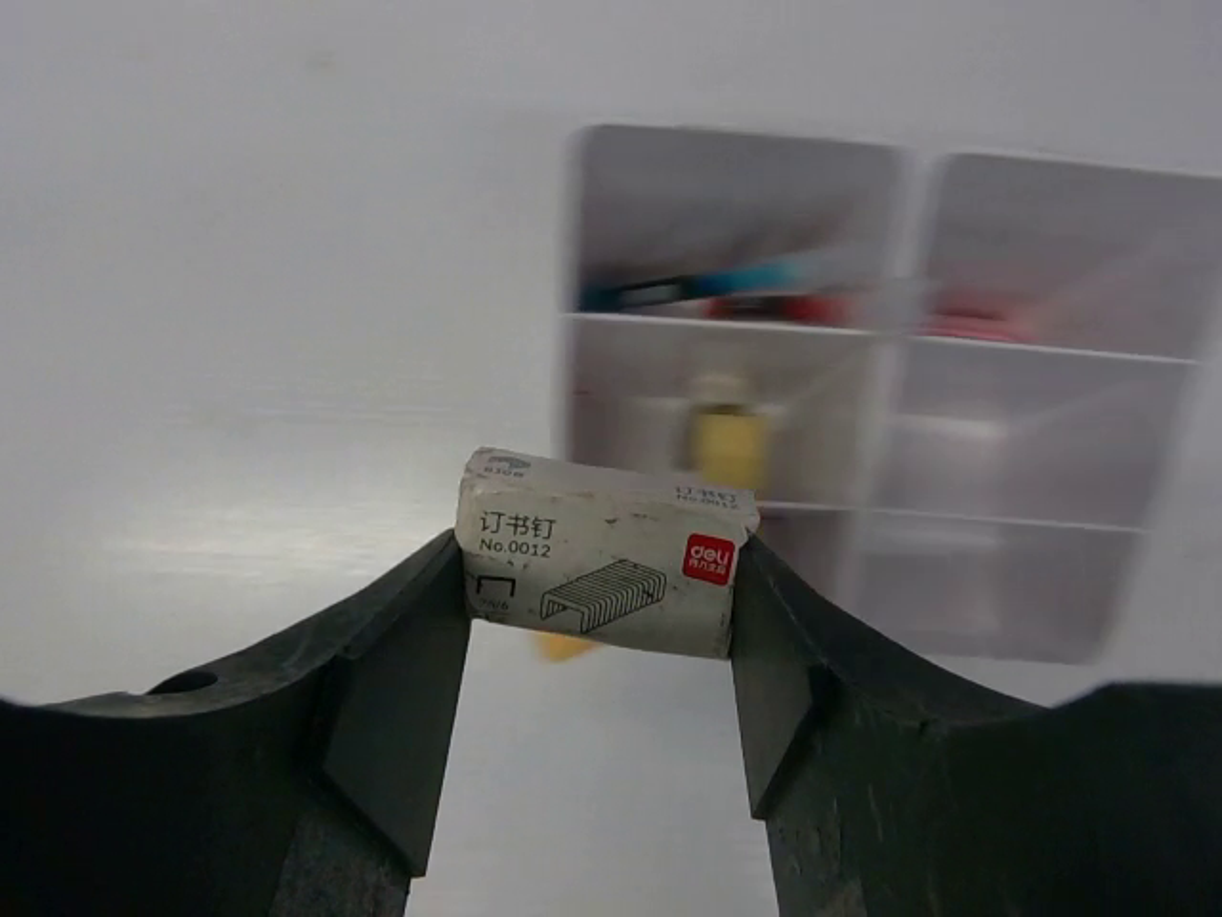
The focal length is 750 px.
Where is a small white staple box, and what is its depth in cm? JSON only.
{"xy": [602, 551], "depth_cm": 13.3}
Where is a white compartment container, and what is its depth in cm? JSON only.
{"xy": [993, 554], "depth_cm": 32.1}
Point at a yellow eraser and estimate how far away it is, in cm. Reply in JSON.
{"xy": [726, 440], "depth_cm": 26.9}
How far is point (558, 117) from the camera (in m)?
0.341
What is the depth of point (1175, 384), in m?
0.235
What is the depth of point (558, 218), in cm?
33.6
